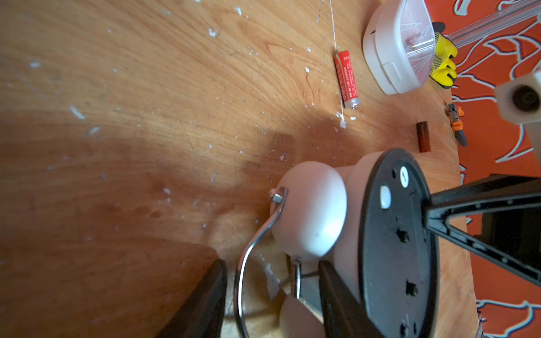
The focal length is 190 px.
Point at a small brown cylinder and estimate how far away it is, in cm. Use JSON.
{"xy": [423, 137], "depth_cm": 31.0}
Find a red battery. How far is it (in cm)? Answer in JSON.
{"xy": [342, 60], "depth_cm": 17.4}
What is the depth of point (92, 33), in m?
0.07
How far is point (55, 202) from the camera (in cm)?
6.5
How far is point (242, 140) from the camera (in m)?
0.11
